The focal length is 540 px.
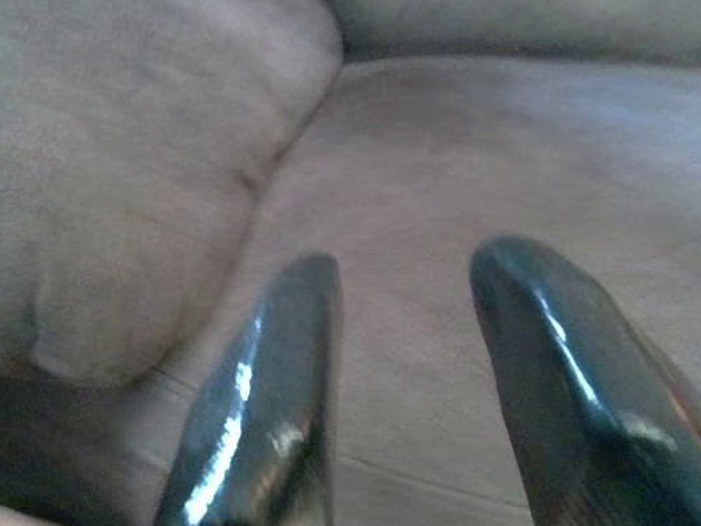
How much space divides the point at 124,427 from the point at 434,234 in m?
0.190

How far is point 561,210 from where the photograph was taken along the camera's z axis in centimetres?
32.0

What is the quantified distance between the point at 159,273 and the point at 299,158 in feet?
0.584

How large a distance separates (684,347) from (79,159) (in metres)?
0.282

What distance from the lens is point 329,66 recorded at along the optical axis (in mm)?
542

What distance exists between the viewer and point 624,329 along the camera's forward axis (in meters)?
0.067

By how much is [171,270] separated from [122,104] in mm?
76

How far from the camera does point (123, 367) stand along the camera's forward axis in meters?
0.217

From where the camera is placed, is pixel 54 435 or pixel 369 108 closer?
pixel 54 435

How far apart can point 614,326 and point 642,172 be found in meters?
0.335

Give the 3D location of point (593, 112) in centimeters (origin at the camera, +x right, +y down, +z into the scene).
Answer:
(19.5, -12.1, 43.9)

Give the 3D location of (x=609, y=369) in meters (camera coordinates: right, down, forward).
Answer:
(0.029, 0.012, 0.062)

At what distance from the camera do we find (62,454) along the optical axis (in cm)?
27.8

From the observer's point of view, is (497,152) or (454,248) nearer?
(454,248)

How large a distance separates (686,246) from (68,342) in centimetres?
31.1

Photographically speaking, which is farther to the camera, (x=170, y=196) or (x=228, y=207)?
(x=228, y=207)

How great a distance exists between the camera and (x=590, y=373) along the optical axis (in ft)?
0.203

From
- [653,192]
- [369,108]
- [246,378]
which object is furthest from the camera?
[369,108]

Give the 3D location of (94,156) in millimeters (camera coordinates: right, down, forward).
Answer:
(-100, -42, 205)

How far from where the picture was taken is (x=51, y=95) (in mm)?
205

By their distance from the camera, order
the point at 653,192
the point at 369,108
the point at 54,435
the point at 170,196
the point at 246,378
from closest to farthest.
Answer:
the point at 246,378
the point at 170,196
the point at 54,435
the point at 653,192
the point at 369,108

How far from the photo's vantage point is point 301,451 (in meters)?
0.056

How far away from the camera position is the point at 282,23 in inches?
17.70
